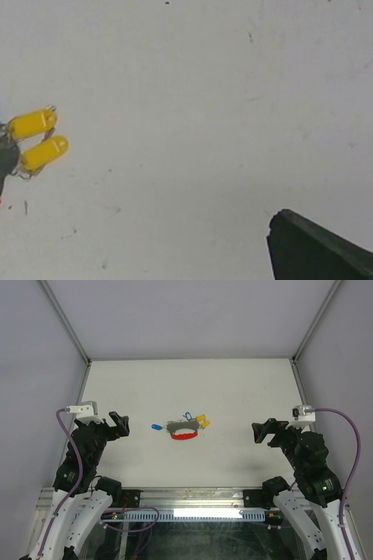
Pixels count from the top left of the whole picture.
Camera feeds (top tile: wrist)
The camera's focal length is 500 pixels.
Range to the surface at (306, 41)?
Options: 18.7 inches | 2.0 inches | 8.8 inches | 4.2 inches
18.7 inches
what depth is the surface at (145, 223) at
Options: 16.6 inches | 57.5 inches | 30.9 inches
16.6 inches
Give the depth of the surface at (60, 14) relative to the camera.
Options: 21.7 inches | 4.6 inches | 10.0 inches | 2.1 inches
21.7 inches
The surface at (261, 162): more than 30 inches from the lens or not?
Options: Yes | No
No
What distance separates the surface at (368, 57) from the camera?
Options: 17.9 inches | 36.3 inches | 8.8 inches | 4.4 inches
17.9 inches
Depth reading at the surface at (65, 124)?
Options: 34.6 inches | 19.0 inches
19.0 inches
In three-dimensional space, how far apart are the surface at (368, 57) and the surface at (60, 14)?
Options: 21.7 inches | 12.5 inches
12.5 inches
